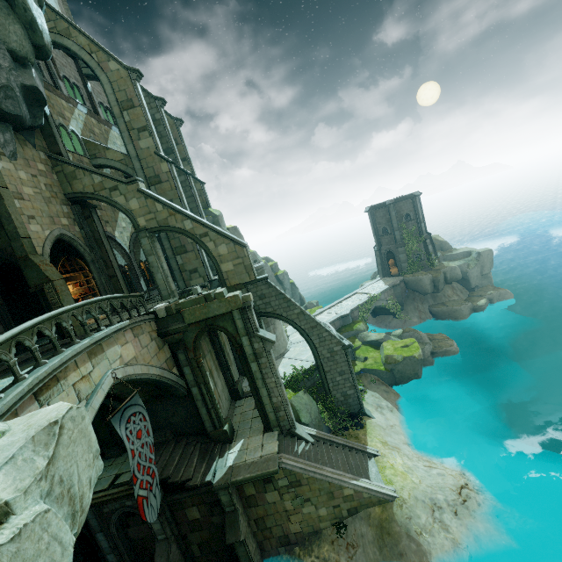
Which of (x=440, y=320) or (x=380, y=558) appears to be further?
(x=440, y=320)

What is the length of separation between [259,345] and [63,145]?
55.5 ft

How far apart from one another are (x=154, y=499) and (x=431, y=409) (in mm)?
19312

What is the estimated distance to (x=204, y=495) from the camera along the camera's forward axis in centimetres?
1305

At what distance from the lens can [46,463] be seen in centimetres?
459

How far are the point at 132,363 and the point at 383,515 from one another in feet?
43.7

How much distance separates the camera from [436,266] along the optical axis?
35.8 m

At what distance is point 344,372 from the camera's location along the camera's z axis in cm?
1891

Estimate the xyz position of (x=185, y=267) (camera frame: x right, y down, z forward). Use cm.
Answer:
(-743, -106, 2191)

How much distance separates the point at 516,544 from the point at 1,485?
18.0 metres

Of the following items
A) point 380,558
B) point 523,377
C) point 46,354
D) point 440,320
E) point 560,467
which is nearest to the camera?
point 46,354

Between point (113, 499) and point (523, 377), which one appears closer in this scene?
point (113, 499)

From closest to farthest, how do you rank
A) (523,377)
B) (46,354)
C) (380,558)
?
1. (46,354)
2. (380,558)
3. (523,377)

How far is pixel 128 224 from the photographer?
23.2m

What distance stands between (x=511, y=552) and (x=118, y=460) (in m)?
18.7

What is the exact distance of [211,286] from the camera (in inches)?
869

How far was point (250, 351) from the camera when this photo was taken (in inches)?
566

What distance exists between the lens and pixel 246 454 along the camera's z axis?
14.1m

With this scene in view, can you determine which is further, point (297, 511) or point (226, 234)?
point (226, 234)

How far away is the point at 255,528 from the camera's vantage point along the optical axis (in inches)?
537

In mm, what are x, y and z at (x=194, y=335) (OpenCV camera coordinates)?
(-4396, 2745, 14281)

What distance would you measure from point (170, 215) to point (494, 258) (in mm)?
85998

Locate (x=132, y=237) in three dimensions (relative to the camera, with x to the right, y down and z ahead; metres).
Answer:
(-12.17, -3.55, 22.97)
